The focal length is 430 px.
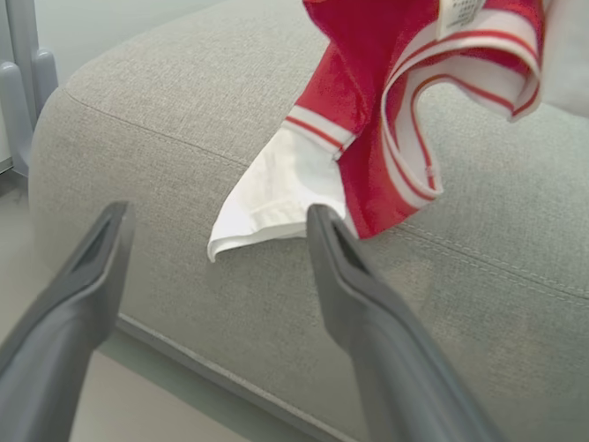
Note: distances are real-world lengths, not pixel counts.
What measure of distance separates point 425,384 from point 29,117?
718mm

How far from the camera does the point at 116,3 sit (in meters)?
0.72

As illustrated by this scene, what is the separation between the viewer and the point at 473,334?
1.063 ft

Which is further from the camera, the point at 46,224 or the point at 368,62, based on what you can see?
the point at 46,224

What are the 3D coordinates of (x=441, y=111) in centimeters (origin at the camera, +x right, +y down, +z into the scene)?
(12.7, -9.7, 40.1)

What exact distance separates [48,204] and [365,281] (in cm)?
39.2

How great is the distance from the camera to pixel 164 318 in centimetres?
40.6

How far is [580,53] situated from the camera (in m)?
0.22

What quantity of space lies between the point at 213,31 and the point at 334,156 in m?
0.27

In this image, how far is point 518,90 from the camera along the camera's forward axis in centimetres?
24.1

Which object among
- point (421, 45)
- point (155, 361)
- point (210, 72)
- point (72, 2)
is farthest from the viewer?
point (72, 2)

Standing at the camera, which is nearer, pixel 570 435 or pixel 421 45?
pixel 421 45

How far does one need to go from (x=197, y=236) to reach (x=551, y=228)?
25.4cm

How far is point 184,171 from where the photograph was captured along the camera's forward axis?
0.33m

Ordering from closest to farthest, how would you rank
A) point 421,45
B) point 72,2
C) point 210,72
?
point 421,45, point 210,72, point 72,2

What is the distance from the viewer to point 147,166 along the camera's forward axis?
33.7cm

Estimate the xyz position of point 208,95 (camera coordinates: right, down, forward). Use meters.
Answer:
(-0.073, -0.110, 0.361)

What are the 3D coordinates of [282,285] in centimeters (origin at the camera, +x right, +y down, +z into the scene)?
(-0.9, 4.9, 33.6)

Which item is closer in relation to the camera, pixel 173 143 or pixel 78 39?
pixel 173 143

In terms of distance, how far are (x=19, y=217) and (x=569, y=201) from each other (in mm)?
705

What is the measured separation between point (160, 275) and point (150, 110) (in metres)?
0.15

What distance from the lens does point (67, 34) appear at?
0.64 meters

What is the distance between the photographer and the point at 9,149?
61.7cm
